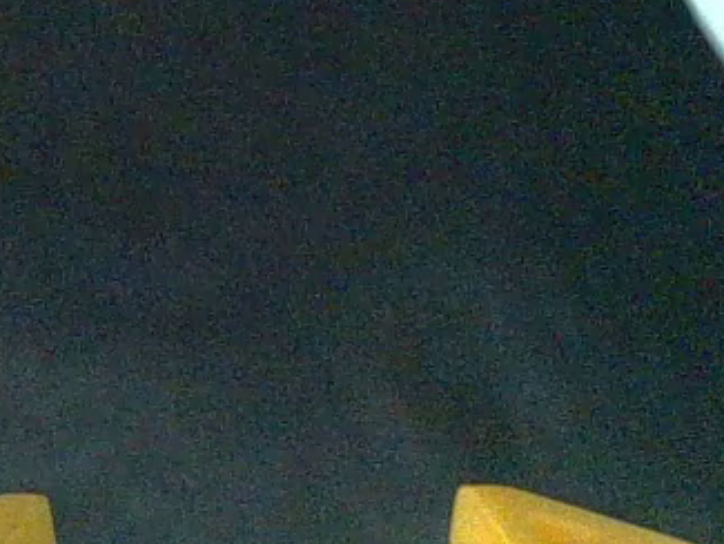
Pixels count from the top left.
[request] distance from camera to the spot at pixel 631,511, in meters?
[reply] 0.219 m
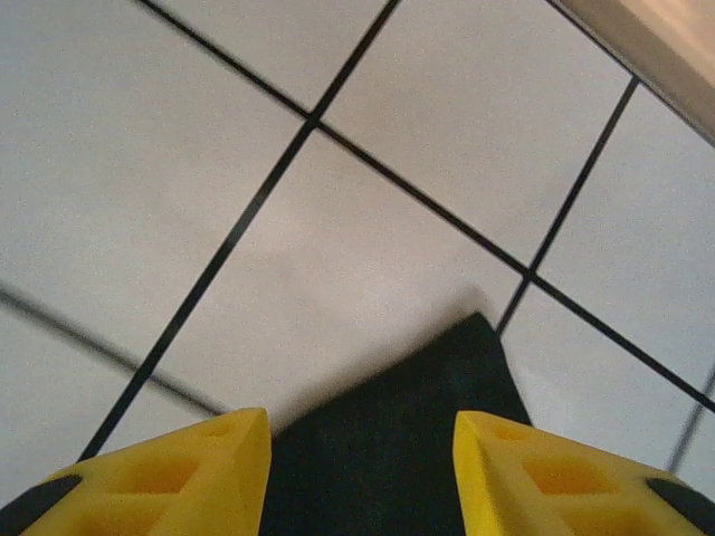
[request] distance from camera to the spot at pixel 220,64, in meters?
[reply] 0.146 m
